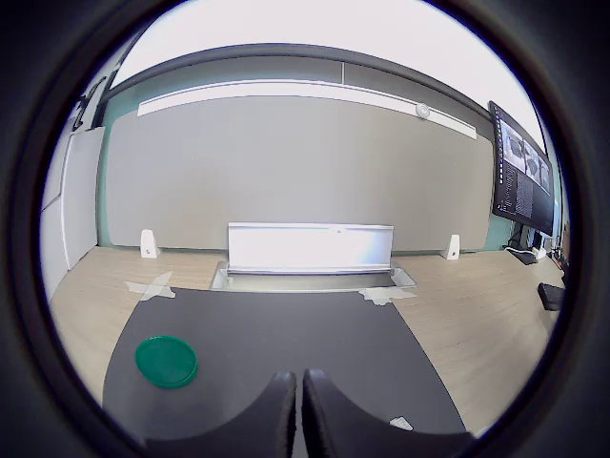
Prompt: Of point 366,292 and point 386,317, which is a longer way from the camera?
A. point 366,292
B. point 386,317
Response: A

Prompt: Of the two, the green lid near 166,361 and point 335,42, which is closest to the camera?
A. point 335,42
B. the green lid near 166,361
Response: B

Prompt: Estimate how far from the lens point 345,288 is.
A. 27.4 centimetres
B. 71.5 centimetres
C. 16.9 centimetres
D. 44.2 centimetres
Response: D

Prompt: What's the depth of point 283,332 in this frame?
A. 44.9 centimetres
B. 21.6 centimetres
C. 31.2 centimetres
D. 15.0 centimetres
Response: C

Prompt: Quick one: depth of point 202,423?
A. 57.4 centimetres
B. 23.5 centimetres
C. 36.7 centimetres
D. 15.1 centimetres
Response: D

